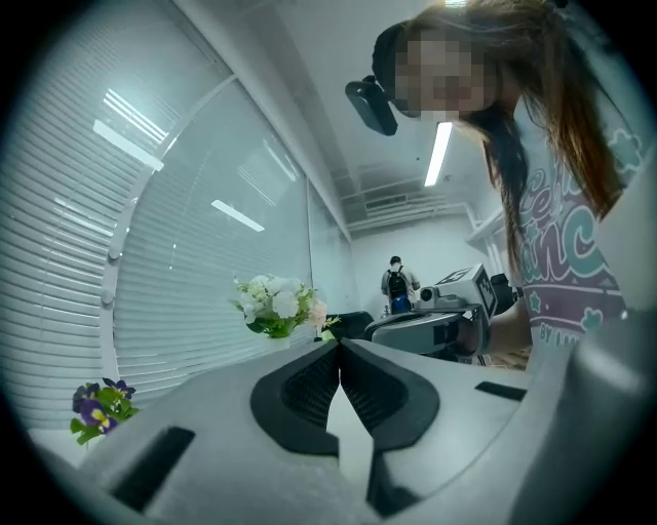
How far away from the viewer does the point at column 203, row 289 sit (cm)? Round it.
42 cm

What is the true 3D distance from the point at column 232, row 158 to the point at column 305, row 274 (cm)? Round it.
84 cm

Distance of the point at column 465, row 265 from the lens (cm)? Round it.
267 cm

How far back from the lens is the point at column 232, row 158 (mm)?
577 mm

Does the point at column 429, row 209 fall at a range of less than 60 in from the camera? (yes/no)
No

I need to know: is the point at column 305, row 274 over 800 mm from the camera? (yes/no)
Yes

